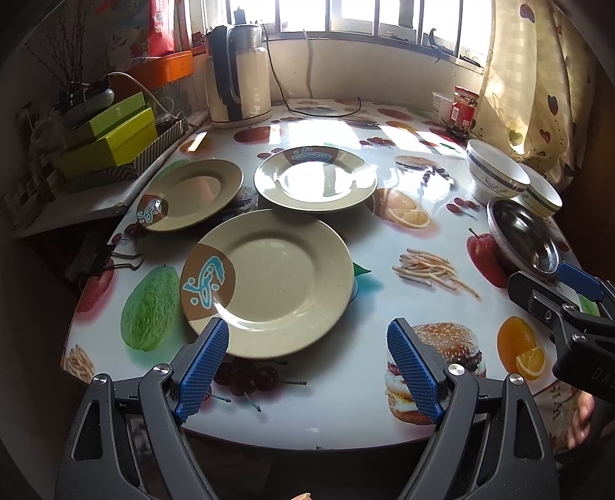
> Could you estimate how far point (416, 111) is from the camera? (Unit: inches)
Depth: 22.1 in.
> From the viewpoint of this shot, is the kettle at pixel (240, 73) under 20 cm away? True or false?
False
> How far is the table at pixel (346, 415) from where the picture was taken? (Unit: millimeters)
The depth is 132 mm.
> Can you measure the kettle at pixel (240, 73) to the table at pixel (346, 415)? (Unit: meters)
About 0.538 m apart.
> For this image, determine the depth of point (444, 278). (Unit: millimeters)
198 mm, roughly.
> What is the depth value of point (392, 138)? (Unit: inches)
Its depth is about 15.4 in.
